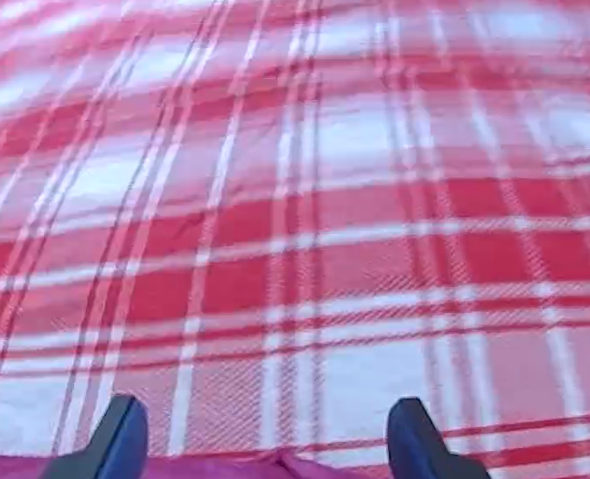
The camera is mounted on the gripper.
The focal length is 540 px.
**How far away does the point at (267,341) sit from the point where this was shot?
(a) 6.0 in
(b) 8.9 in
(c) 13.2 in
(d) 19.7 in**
b

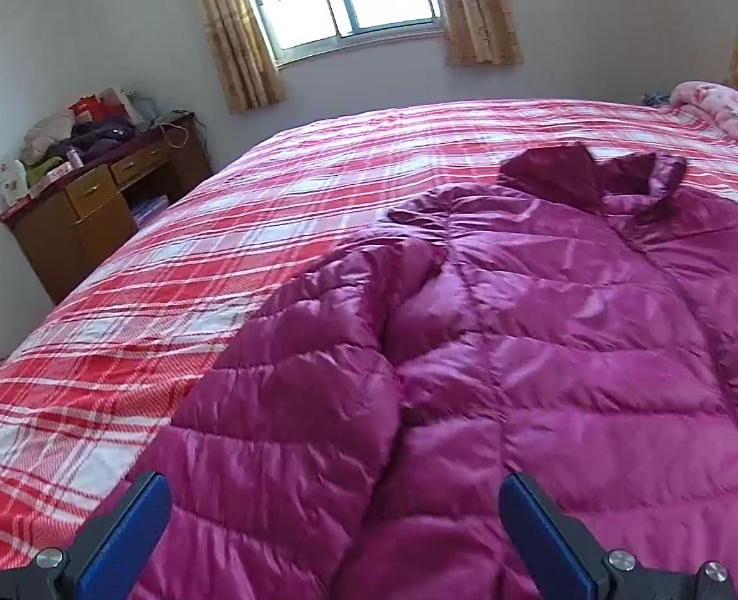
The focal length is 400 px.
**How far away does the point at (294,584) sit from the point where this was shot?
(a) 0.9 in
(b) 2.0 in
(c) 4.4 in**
c

